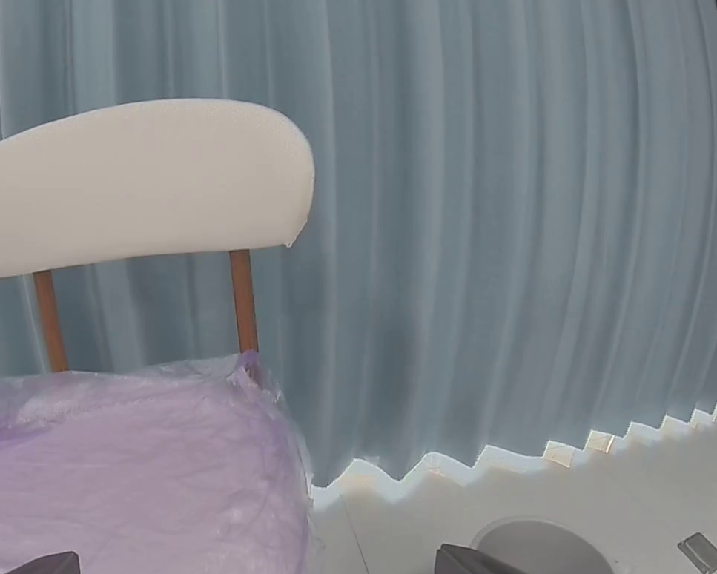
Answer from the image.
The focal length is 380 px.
Q: How do point <96, 520> and point <12, 360> compare, which is closer to the camera?
A: Point <96, 520>, by the look of it.
Q: From point <12, 360>, how far is point <520, 262>?
A: ~109.5 cm
Q: If I'm looking through this camera, how far away is point <560, 472>?
A: It's 97.3 cm away.
Q: depth of point <520, 262>
A: Its depth is about 83.1 cm.
Q: What's the z-distance of point <422, 311> from the camera?
A: About 76.8 cm from the camera.
Q: how far away is point <402, 348> from point <363, 250>
A: About 21.8 cm apart.
